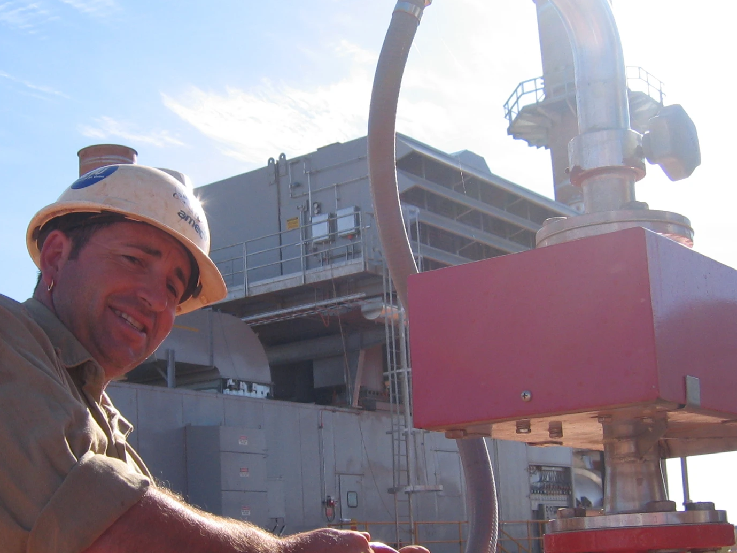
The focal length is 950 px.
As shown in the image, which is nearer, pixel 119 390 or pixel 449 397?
pixel 449 397

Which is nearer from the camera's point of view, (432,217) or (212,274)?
(212,274)

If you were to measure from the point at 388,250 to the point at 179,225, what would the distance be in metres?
0.55

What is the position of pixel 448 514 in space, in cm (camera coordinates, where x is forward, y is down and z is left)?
(1864, 471, -159)

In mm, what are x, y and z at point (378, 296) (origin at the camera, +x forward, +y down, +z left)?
(18310, 390, -190)

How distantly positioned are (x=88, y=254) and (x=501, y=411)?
1202 millimetres

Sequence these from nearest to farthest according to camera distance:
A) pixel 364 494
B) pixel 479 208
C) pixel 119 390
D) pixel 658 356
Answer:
pixel 658 356 → pixel 119 390 → pixel 364 494 → pixel 479 208

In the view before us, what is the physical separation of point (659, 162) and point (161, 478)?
38.7 ft

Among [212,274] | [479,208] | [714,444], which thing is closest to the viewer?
[714,444]

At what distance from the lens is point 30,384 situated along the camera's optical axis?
1.61 meters

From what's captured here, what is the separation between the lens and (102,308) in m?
2.29

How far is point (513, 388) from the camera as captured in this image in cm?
164

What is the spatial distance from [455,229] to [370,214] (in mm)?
2305

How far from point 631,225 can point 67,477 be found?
1.14 meters

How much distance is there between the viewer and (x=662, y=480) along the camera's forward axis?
1.91m

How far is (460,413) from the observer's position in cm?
171

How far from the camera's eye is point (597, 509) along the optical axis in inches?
72.9

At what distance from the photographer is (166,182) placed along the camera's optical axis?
7.97ft

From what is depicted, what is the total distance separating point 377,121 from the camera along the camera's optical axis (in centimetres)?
235

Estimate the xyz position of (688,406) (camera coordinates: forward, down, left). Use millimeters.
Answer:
(1562, 212, -519)

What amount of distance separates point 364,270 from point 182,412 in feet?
16.4

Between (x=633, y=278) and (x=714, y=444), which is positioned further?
(x=714, y=444)

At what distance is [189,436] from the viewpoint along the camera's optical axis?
14.0 m
